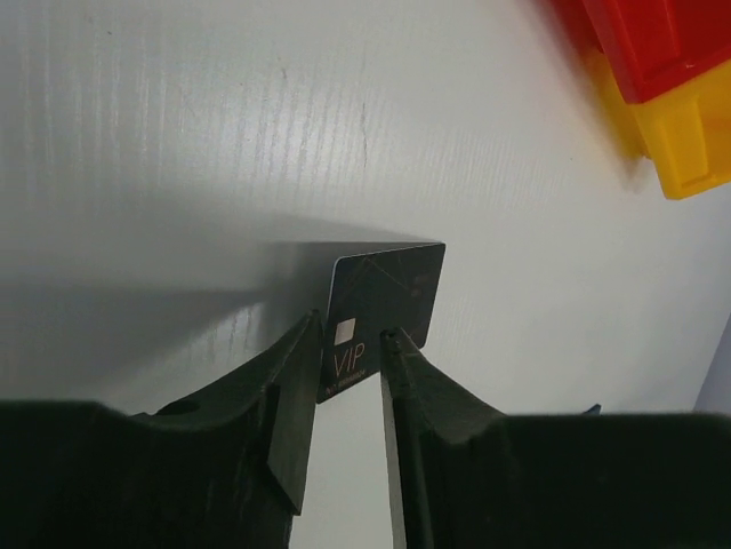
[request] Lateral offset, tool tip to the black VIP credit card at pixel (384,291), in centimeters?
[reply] 1.3 cm right
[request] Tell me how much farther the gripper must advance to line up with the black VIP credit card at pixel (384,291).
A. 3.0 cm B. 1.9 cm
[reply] A. 3.0 cm
